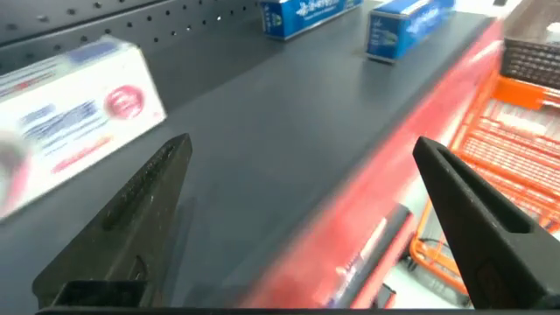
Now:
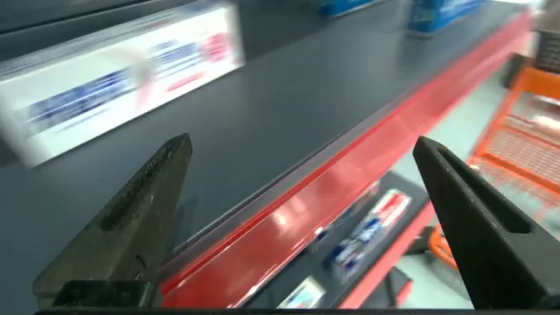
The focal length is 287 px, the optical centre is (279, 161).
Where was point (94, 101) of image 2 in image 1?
out of view
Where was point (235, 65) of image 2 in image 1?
[155, 120]
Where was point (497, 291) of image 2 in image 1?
on the gripper
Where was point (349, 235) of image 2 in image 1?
hidden
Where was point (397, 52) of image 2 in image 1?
[359, 85]
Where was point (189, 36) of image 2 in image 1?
[80, 95]
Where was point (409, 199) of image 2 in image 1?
[386, 218]
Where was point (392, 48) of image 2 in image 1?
[352, 81]
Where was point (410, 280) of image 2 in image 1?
[394, 292]
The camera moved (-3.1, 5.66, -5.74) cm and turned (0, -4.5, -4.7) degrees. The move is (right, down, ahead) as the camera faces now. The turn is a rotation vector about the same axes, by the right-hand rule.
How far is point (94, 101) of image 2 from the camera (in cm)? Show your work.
Match in image 1: out of view, so can't triangulate
Estimated depth ≈ 21.1 cm
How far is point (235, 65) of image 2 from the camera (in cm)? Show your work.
Match in image 1: (155, 120)
Lens distortion: small
With the camera's turn undone = (155, 120) rotated by (0, 4.5, 4.7) degrees = (185, 112)
Shift in x = 185 - 235 = -50 px
Pixels from centre = 185 - 279 = -94 px
Depth = (focal length × move right - pixels from centre × move ahead) / shift = (287 × (-3.1) - (-94) × (-5.74)) / (-50) = (-889.7 - 539.56) / (-50) = -1429.26 / (-50) = 28.6 cm
